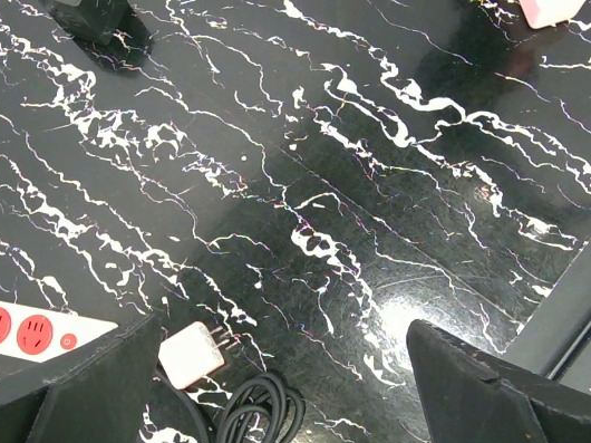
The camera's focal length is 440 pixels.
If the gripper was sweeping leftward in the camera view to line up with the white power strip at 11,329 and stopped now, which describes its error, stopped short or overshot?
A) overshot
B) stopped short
B
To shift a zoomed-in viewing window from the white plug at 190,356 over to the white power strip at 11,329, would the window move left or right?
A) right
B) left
B
